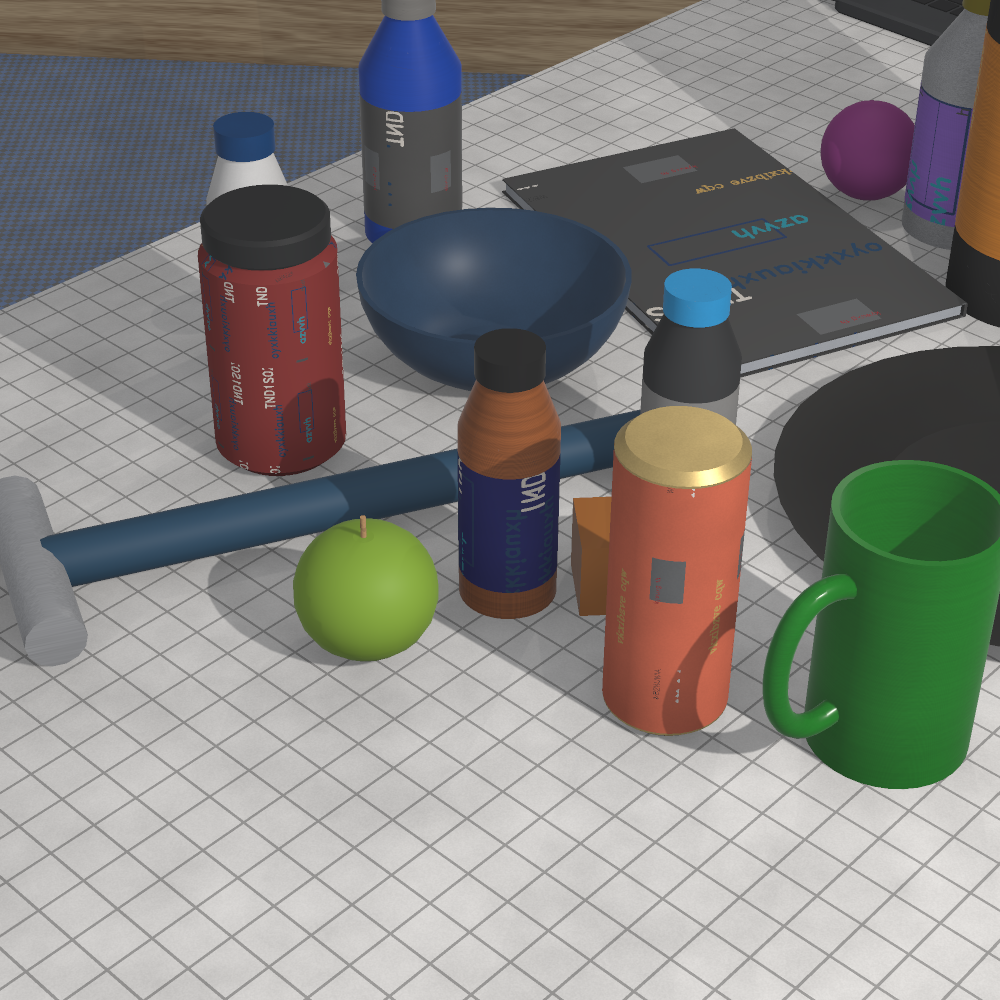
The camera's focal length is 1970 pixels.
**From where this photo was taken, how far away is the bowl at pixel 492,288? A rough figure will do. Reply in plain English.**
The camera is separated from the bowl at pixel 492,288 by 43 inches.

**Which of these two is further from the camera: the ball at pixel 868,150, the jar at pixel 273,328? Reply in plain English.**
Comparing the jar at pixel 273,328 and the ball at pixel 868,150, the more distant object is the ball.

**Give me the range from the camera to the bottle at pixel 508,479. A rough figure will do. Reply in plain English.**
In camera coordinates, the bottle at pixel 508,479 has a depth of 33 inches.

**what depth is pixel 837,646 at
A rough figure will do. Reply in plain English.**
Seen from the camera, pixel 837,646 lies at a depth of 30 inches.

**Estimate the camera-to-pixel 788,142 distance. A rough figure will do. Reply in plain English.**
Pixel 788,142 appears at a camera distance of 50 inches.

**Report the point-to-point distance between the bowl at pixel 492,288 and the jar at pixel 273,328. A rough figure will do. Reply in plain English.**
distance from the bowl at pixel 492,288 to the jar at pixel 273,328 is roughly 8 inches

